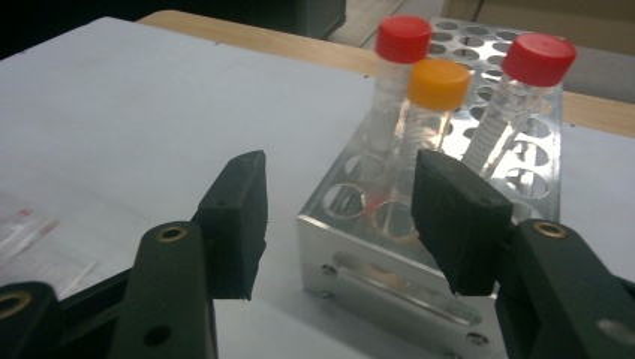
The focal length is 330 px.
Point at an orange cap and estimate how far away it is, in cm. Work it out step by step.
Pixel: (439, 78)
Edge pixels: (410, 78), (466, 90)
Apparent size = sqrt((466 - 410)^2 + (90 - 78)^2) = 57 px
Physical size: about 2.0 cm
Depth = focal length * physical size / apparent size = 330 * 2.0 / 57 = 11.6 cm
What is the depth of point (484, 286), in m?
0.079
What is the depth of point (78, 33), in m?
0.433
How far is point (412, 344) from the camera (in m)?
0.171
